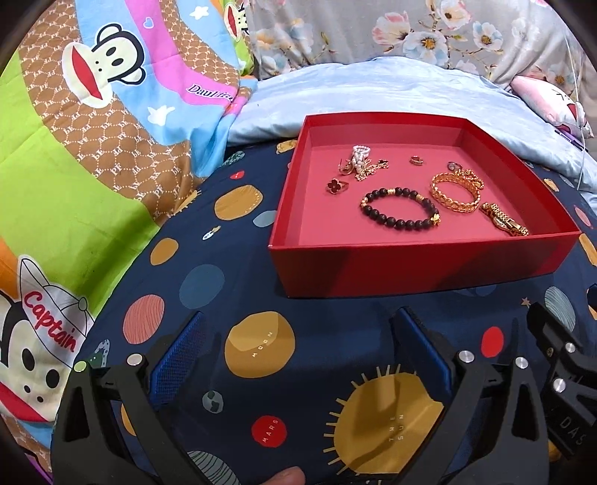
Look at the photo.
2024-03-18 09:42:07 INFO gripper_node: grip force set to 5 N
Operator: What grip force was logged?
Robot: The logged grip force was 5 N.
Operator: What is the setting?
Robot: It looks like a bed covered with patterned bedding.
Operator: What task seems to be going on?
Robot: The gripper seems to be set up to pick up or sort jewelry in an open tray.
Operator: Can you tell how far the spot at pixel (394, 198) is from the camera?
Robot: 7.9 inches.
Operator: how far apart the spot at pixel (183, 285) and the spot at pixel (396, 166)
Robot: 9.9 inches.
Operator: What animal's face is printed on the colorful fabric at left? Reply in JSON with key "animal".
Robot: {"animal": "monkey"}
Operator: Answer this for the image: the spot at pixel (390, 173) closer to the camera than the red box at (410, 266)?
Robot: No.
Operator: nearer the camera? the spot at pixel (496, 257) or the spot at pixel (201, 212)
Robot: The spot at pixel (496, 257).
